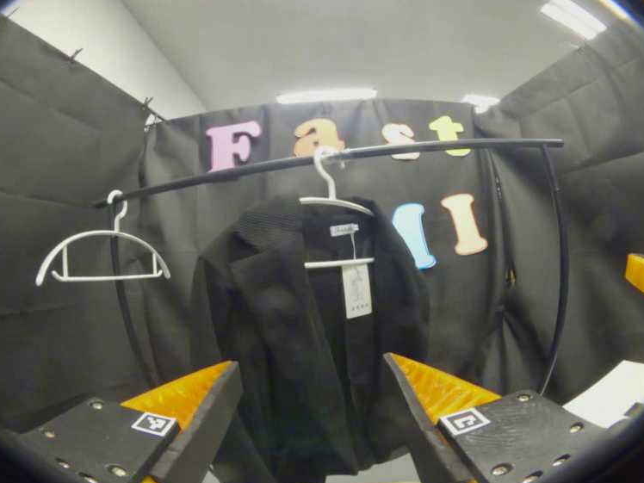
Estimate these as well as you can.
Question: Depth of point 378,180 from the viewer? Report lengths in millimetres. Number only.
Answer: 1116

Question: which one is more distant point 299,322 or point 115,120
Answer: point 115,120

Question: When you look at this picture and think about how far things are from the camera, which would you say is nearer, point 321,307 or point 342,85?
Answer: point 321,307

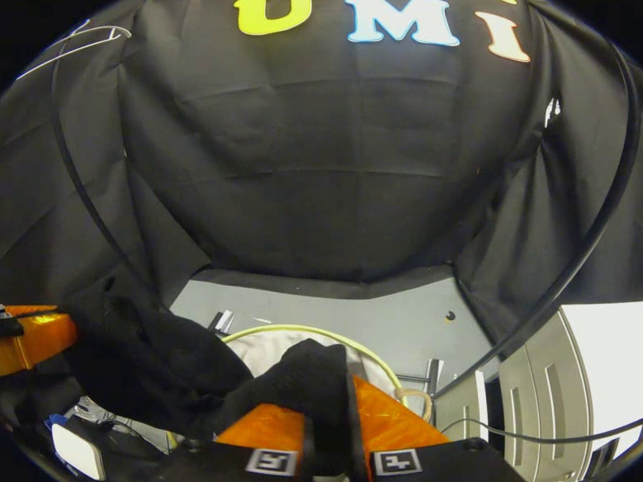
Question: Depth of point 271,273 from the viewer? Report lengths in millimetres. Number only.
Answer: 1173

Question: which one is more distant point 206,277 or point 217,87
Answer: point 206,277

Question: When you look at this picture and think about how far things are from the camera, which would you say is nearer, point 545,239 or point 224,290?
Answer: point 545,239

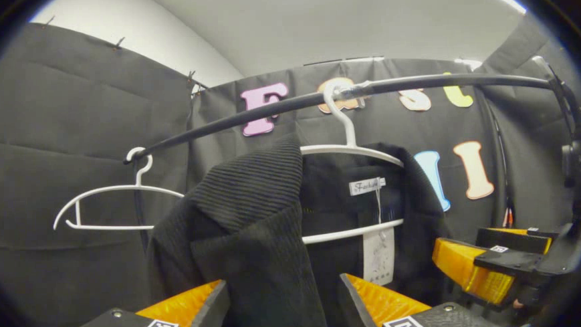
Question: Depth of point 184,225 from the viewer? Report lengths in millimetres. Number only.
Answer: 150

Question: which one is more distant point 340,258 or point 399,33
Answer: point 399,33

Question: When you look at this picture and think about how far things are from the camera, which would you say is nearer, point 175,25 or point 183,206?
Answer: point 183,206

